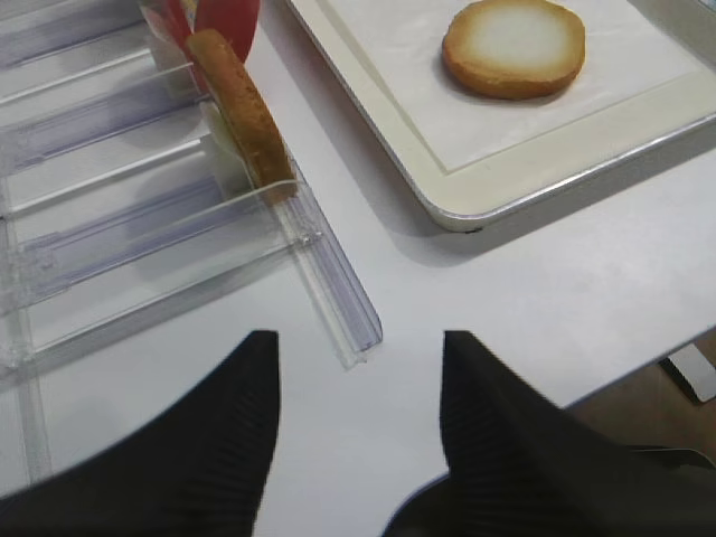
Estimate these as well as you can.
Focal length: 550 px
Input: What's the z-distance of the tray near <470, 192> from the camera (cm)? Reply in plain English.
Output: 33.8 cm or so.
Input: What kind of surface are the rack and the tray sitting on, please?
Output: They are sitting on a smooth white tabletop.
Input: Less than 60 cm from the camera: is that where the spot at <86, 339> is? True or false?
Output: true
Input: Note to self: check how much farther the spot at <330, 44> is from the camera than the spot at <418, 480>. Answer in cm. Reply in plain English.
Output: Just about 15.9 cm.
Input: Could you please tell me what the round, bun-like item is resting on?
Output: It is resting on the pale, lined tray.
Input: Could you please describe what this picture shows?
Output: A dark two-fingered gripper reaches over a white table that holds a clear plastic rack with a brown-edged, bread-like piece and something red in it, beside a pale metal-rimmed tray with a round, bun-like item on it.
